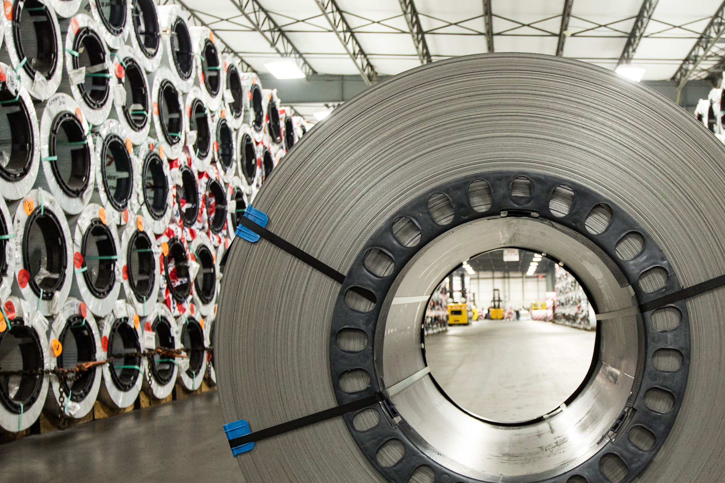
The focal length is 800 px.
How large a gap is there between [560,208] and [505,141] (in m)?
0.20

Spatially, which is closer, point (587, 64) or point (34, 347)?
point (587, 64)

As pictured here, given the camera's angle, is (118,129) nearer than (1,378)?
No

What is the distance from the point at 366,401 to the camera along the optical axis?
5.96 feet

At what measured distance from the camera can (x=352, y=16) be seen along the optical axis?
15.9m

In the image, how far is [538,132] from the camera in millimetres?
1815

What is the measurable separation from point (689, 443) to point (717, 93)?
11872 millimetres

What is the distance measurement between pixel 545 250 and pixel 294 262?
121 cm

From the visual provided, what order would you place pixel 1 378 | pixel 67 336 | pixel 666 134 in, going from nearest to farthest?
pixel 666 134, pixel 1 378, pixel 67 336

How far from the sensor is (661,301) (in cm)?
169

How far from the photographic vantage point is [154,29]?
8.52m

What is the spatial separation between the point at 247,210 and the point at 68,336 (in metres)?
5.57

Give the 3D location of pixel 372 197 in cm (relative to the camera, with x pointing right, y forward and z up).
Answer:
(3, 188, 10)

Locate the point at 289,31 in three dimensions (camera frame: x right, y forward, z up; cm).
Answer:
(-130, 1688, 408)

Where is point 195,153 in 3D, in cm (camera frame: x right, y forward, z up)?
(-181, 975, 96)

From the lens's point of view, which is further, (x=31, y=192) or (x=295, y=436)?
(x=31, y=192)

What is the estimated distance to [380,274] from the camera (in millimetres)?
1826

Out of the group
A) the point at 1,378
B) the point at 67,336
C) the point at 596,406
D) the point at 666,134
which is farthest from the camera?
the point at 67,336

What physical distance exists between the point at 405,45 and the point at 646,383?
54.1 ft

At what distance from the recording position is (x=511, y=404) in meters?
6.31

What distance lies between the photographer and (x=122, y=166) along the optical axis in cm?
773

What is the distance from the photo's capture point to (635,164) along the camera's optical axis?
1760mm

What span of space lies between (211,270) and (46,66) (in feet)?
12.1
